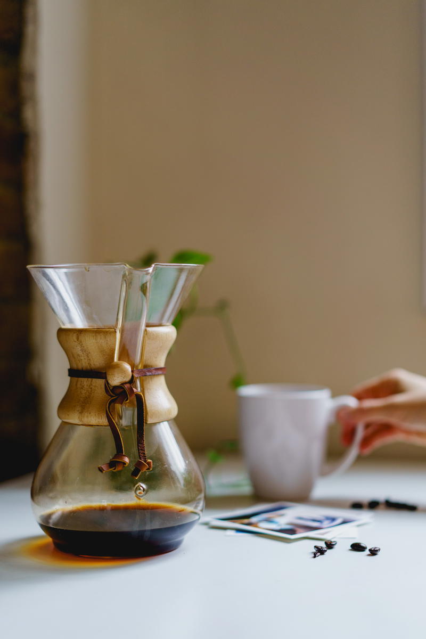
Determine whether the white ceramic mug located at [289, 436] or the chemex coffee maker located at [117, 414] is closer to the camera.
It's the chemex coffee maker.
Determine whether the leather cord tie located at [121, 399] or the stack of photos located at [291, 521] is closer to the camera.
It's the leather cord tie.
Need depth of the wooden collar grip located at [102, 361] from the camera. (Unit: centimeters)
79.3 cm.
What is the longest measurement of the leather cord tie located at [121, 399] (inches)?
I'd guess 3.1 in.
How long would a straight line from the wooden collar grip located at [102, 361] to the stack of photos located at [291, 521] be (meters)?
Somewhere around 0.233 m.
